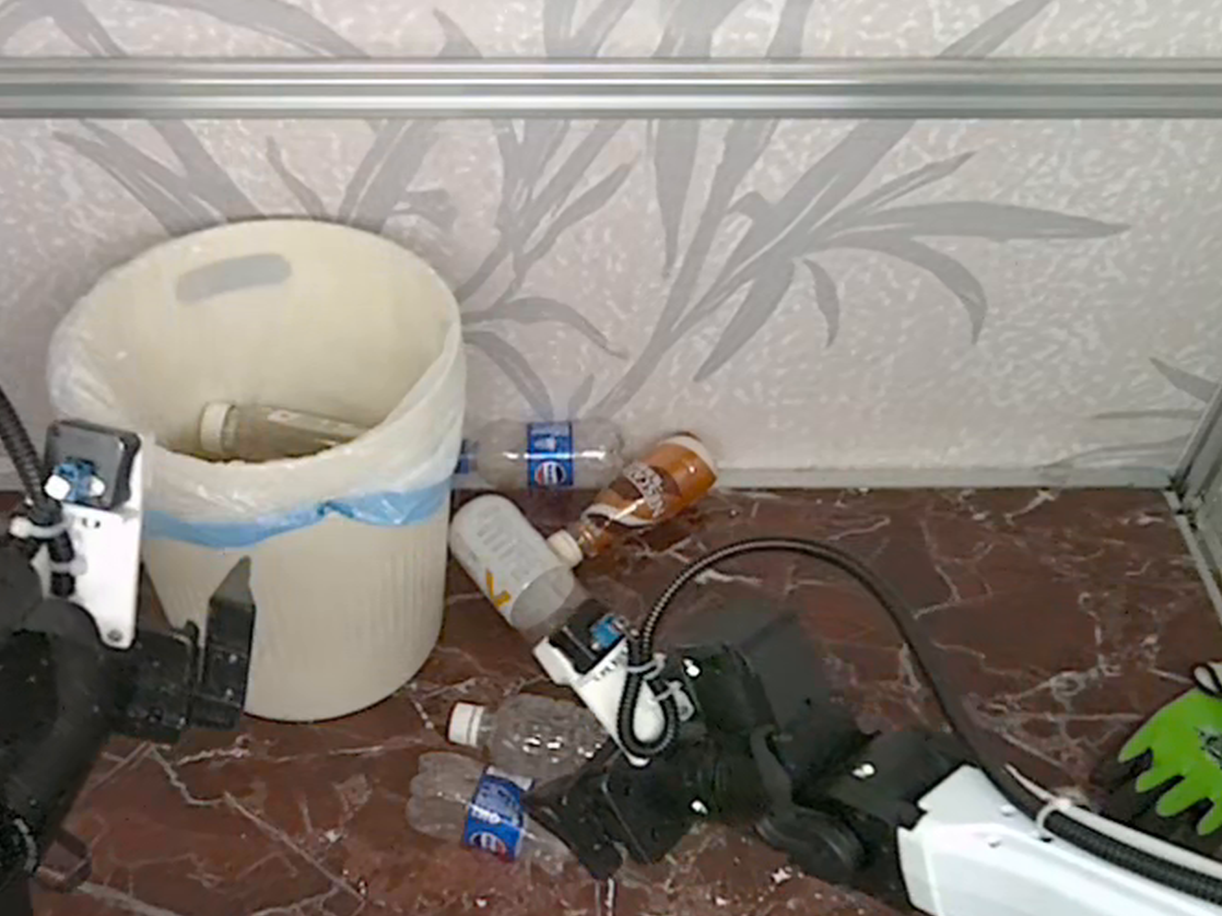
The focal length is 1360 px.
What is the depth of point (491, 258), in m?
1.12
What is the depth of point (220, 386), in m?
1.08
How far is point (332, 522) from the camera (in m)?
0.88
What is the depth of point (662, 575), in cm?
117.4
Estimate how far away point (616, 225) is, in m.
1.09
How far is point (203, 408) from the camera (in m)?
1.07
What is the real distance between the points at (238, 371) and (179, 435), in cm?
7.0
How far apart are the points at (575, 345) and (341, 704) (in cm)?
37.4
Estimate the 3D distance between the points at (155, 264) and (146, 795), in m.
0.40
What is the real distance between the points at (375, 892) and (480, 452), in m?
0.43
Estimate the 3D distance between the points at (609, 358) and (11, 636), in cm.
80.7
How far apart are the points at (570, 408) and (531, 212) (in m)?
0.21
